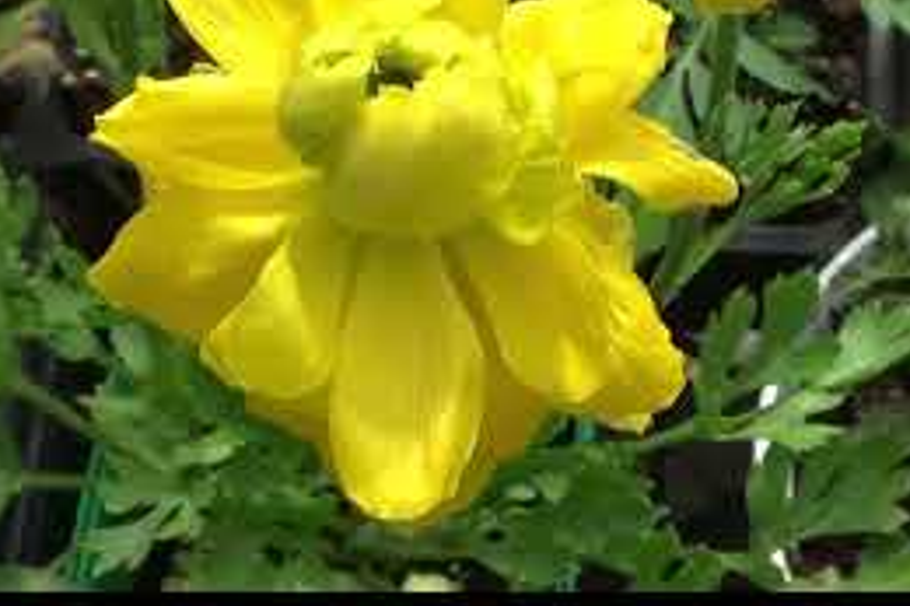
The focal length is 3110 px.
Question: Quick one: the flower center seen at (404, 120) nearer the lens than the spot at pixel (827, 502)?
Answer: Yes

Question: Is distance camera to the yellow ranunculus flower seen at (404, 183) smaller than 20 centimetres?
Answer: No

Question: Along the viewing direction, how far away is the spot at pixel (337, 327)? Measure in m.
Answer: 0.372

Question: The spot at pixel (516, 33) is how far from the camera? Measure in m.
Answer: 0.380

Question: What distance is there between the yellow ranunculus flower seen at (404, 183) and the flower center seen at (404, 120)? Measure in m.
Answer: 0.009

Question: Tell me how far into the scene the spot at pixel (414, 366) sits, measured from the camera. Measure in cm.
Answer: 37.1

